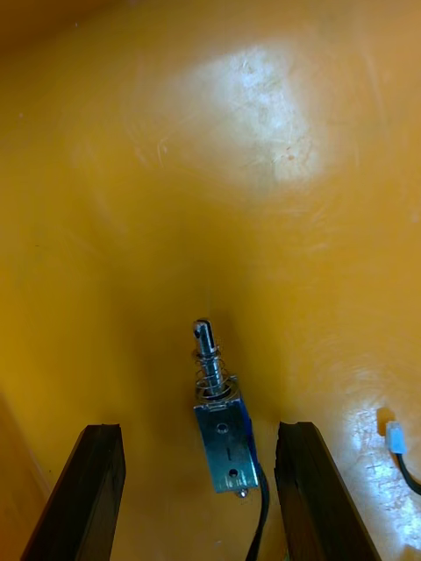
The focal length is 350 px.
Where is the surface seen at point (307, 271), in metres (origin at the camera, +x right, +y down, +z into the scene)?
(0.031, 0.000, 0.101)

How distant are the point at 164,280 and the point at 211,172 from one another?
0.03 metres

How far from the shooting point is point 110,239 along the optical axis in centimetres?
10.1

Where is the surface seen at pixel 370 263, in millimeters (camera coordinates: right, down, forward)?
(49, -3, 100)

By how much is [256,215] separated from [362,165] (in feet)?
0.10

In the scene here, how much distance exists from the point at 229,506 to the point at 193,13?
0.15 m

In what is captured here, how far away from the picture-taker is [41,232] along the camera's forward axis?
10.1cm

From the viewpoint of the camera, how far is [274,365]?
107mm

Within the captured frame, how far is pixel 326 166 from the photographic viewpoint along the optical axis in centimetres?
9.5

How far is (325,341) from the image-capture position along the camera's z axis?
10.5cm

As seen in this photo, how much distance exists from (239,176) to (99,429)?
0.266ft

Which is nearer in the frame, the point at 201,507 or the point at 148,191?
the point at 148,191

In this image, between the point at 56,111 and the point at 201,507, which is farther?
the point at 201,507

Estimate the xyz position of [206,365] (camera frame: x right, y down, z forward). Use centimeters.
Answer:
(0.1, 2.6, 9.8)

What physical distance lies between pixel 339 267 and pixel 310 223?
0.62 inches

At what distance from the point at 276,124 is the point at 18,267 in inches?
3.35

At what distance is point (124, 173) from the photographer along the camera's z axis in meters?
0.10

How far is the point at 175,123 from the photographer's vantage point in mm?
93

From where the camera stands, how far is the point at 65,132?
0.311ft

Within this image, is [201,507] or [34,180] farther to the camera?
[201,507]

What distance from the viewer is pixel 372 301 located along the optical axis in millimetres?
102
